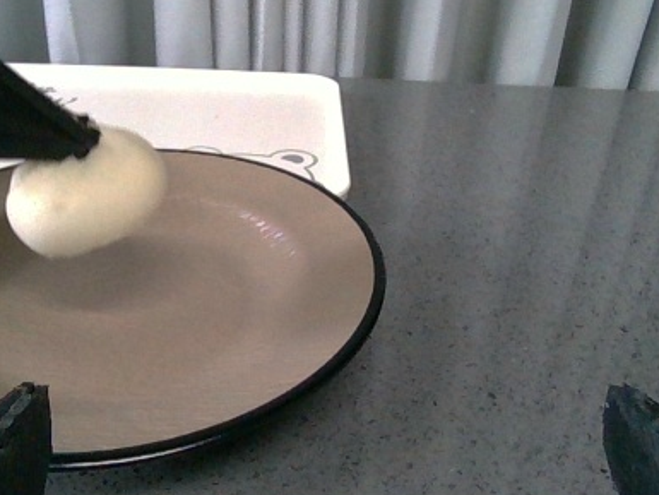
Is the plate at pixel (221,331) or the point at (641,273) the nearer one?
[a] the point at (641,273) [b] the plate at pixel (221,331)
b

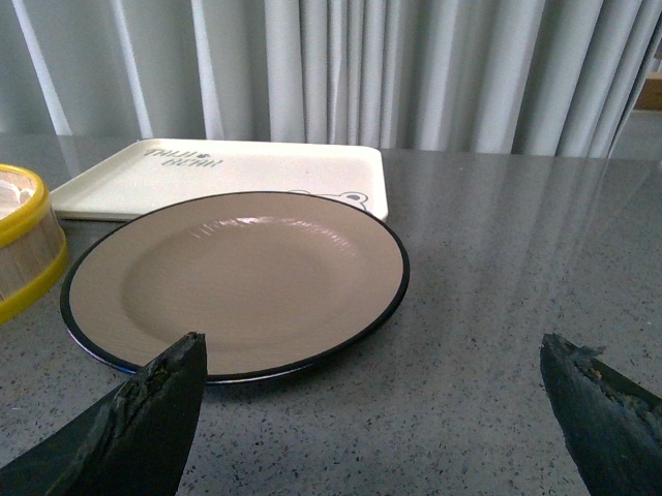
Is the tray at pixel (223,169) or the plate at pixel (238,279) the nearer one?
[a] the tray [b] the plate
b

